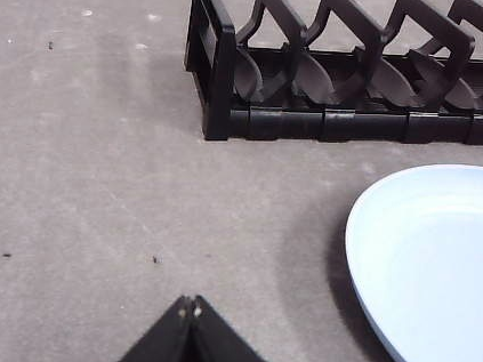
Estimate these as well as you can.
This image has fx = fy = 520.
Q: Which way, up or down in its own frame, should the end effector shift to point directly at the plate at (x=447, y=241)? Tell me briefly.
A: Shift down.
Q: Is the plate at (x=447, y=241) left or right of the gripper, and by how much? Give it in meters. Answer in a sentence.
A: Measured left/right from the fingertips, the plate at (x=447, y=241) sits 0.147m right.
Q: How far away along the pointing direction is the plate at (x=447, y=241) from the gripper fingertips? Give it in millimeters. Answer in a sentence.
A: The approach depth from the fingertips to the plate at (x=447, y=241) is about 158mm.
